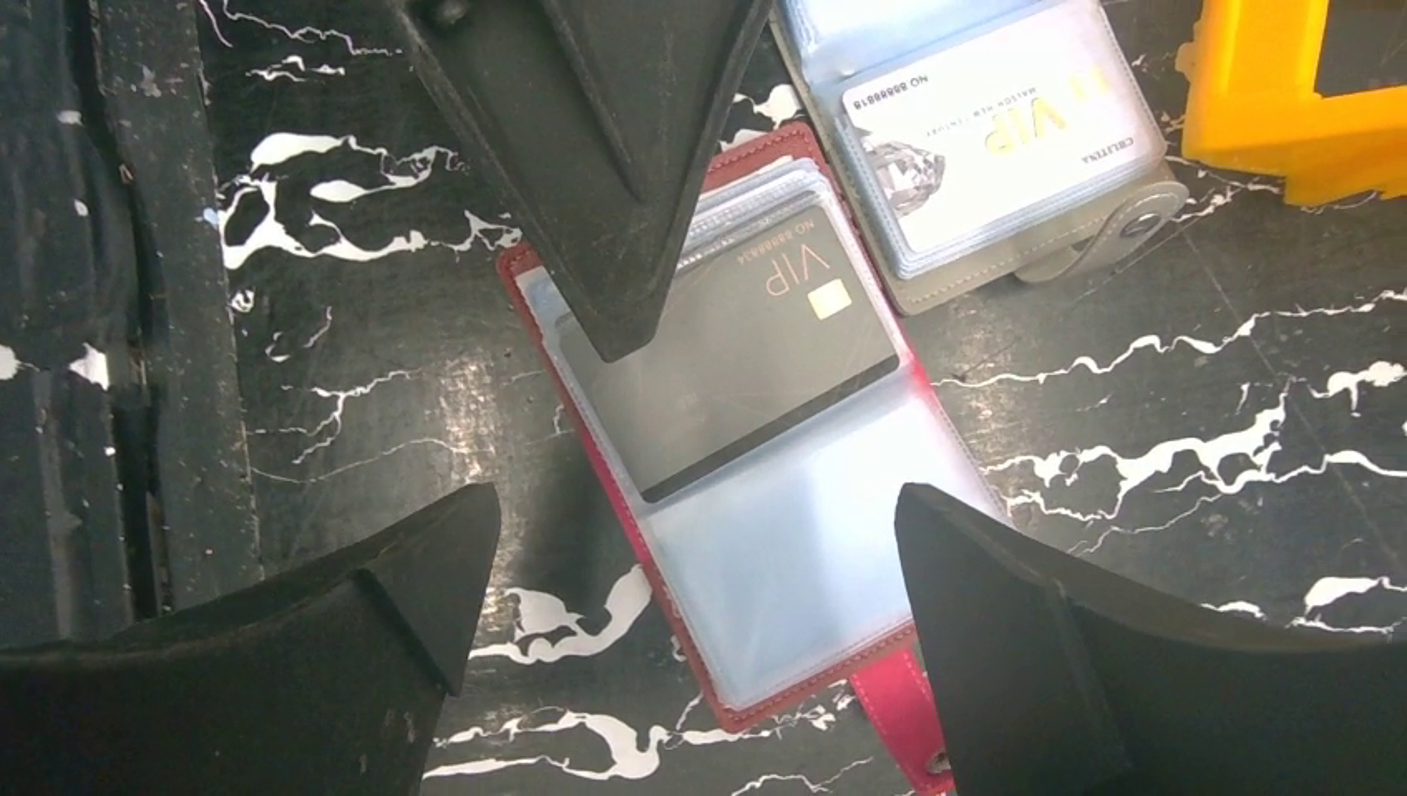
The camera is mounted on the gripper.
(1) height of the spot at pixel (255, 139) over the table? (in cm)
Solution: 0.0
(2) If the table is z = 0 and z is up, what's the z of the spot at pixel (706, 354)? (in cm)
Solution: 1.6
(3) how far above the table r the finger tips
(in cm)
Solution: 7.1
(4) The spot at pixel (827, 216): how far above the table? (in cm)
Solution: 1.7
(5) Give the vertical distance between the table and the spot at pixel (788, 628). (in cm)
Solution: 2.4
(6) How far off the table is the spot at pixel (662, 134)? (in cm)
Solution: 8.4
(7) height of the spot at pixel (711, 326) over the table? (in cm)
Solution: 1.6
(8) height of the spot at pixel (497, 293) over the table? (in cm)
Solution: 0.0
